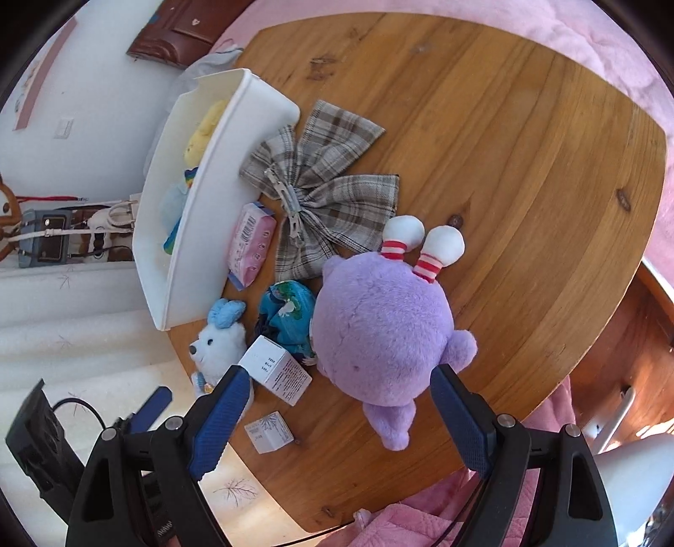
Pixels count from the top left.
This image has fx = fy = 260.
The distance from the camera to the surface at (x=190, y=124) is 300 mm.
The distance from the camera to the purple plush at (x=379, y=328) is 128 mm.
The distance from the camera to the surface at (x=190, y=371) is 412 mm.
The distance from the camera to the surface at (x=209, y=454) is 66 mm.
The distance from the camera to the surface at (x=231, y=337) is 261 mm.
The distance from the camera to the surface at (x=421, y=100) is 159 mm.
In camera coordinates, the surface at (x=504, y=487) has a depth of 43 mm.
The range from the camera to the surface at (x=251, y=359) is 199 mm.
